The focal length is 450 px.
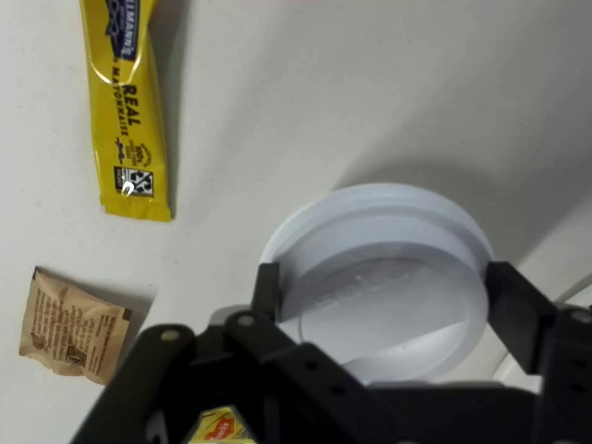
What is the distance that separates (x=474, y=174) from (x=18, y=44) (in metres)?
0.18

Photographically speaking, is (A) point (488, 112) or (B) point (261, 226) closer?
(A) point (488, 112)

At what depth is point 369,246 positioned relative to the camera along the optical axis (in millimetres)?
143

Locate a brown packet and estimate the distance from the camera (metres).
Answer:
[77,327], 0.215 metres

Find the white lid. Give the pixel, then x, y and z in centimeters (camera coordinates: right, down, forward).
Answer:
(397, 308), at (3.5, 3.0, 15.7)

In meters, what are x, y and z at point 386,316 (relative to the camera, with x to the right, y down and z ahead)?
(0.032, 0.033, 0.159)

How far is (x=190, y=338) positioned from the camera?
11.4 cm

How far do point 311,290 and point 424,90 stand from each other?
8.5 cm

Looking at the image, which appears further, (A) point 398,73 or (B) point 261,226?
(B) point 261,226

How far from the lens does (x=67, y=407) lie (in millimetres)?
255

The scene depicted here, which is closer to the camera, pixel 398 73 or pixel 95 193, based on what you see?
pixel 398 73

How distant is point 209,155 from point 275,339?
9.2cm

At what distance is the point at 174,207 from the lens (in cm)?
18.9

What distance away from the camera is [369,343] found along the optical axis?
6.55 inches

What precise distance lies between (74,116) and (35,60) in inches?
0.85

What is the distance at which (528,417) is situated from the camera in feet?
0.28

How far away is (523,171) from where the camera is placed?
0.19m

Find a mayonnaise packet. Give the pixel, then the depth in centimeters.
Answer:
[129, 117], 15.9 centimeters

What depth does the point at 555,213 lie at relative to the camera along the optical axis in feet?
0.65

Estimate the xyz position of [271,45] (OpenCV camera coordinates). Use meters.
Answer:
(-0.009, -0.061, 0.158)
